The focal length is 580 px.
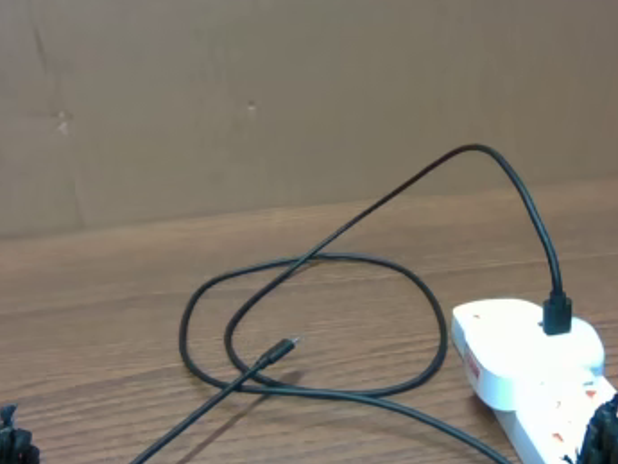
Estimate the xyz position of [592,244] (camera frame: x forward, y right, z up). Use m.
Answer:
(0.513, 0.249, -0.011)

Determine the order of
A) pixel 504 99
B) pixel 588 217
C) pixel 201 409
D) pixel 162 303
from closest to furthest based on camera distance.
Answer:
1. pixel 201 409
2. pixel 162 303
3. pixel 588 217
4. pixel 504 99

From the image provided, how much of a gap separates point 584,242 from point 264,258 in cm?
28.6

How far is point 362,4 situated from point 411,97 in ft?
0.343

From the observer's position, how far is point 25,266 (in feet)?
1.817

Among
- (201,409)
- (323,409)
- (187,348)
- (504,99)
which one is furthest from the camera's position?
(504,99)

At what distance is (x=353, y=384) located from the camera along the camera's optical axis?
0.373 metres

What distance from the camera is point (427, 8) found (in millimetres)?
561

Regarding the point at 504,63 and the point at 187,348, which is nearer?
the point at 187,348

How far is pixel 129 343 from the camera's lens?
42.9cm

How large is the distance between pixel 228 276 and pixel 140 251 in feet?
0.366

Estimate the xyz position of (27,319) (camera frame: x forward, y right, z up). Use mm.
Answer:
(470, -230, -72)

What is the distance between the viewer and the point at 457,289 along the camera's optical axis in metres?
0.462

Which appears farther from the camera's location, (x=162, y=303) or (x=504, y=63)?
(x=504, y=63)

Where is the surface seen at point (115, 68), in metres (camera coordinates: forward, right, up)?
(0.562, -0.189, 0.159)

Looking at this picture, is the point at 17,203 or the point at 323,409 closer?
the point at 323,409

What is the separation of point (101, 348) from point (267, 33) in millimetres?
328

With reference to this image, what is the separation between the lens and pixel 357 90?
0.589 m

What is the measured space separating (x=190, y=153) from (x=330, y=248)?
0.598 ft

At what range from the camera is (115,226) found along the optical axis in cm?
62.1

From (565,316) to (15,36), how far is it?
0.528 meters

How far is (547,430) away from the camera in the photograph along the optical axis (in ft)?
0.958

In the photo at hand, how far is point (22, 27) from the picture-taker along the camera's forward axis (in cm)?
53.9
